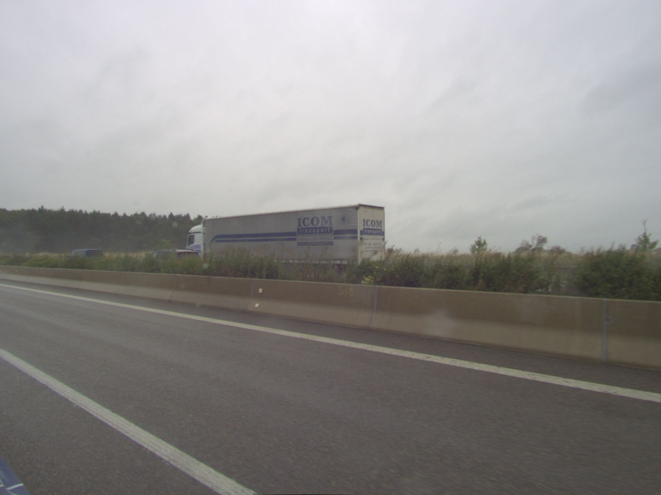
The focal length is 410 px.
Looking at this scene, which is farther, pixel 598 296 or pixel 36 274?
pixel 36 274

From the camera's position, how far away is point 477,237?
33738mm

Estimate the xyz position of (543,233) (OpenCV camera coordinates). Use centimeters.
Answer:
(320, -21, 640)

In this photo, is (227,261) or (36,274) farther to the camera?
(36,274)

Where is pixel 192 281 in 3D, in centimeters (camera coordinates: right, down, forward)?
(-392, 92, 1148)

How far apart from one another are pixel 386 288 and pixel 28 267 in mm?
22102

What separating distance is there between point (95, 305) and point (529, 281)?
10898mm

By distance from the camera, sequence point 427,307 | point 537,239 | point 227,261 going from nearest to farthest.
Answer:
1. point 537,239
2. point 427,307
3. point 227,261

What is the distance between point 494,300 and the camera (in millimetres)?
6479

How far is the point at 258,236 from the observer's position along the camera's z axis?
26224mm

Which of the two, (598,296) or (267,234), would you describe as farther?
(267,234)

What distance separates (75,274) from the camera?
16.8m

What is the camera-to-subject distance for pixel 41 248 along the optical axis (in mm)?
24908

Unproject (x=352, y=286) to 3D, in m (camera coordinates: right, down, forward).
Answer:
(0.43, 0.75, 8.10)

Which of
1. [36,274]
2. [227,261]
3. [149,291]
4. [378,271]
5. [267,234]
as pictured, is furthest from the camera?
[267,234]

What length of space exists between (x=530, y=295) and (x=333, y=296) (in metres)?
3.57

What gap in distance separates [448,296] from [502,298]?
82cm

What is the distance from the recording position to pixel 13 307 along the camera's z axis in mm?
10969

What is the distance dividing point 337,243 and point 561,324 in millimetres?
16470

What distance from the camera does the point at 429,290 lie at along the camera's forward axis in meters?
7.12

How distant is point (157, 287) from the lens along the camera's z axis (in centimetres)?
1264

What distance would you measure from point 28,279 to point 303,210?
48.6ft

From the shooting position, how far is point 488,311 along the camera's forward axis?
6438 mm
